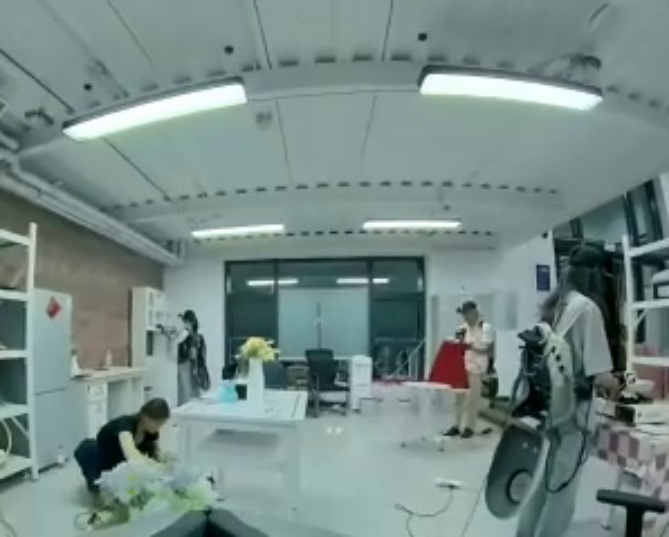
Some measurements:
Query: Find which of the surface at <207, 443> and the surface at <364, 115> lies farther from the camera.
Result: The surface at <364, 115>.
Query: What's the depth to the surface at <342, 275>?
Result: 5.53 m.
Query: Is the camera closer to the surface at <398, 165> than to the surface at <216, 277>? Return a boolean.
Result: True
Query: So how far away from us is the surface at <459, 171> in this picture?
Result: 3.95 m.
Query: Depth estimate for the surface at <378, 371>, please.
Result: 5.39 m.
